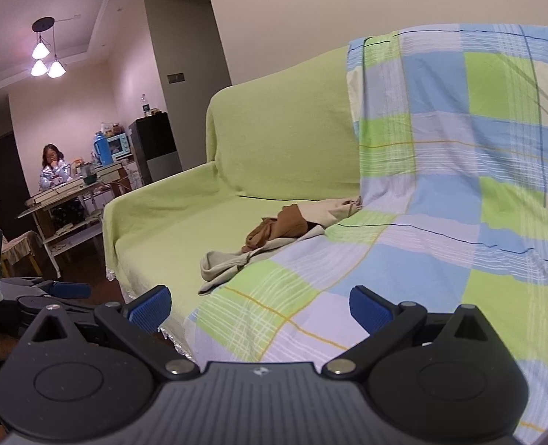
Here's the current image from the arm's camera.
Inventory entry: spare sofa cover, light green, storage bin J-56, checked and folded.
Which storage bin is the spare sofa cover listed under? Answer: Bin J-56
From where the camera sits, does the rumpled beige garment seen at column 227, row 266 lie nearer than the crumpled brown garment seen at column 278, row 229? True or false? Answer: True.
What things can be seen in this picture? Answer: A covered couch, a plaid cloth, beige and brown fabric, a person, a cluttered table, a hanging lamp and a black gripper.
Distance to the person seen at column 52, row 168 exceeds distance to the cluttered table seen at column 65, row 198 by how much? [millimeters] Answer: 573 mm.
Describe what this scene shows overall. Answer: A black gripper with blue-edged fingers faces a couch with a light green cover and a plaid cloth spread over part of it. Beige and brown fabric lies crumpled on the seat. In the background, a person is by a cluttered table under a hanging lamp.
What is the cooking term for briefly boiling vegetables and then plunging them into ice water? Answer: Blanching
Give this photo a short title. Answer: Crumpled Cloth on a Covered Couch
